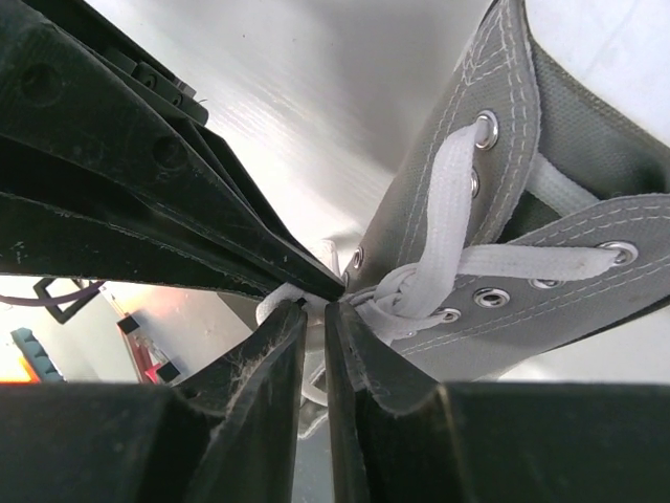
**For this image, determine the depth of the spot at x=317, y=311. Use m.**
0.158 m.

**For this image, determine the depth of the spot at x=643, y=157. Use m.**
0.092 m.

**For this image, determine the depth of the spot at x=192, y=74. Use m.**
0.272 m.

